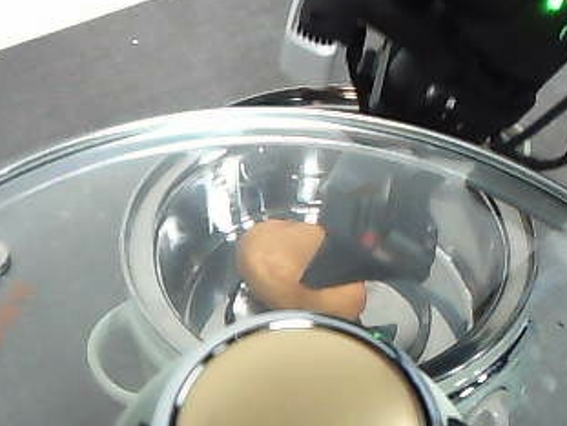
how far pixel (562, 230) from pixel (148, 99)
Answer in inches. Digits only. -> 23.5
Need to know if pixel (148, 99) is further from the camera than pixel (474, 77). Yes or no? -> yes
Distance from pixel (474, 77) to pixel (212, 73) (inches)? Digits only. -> 18.7
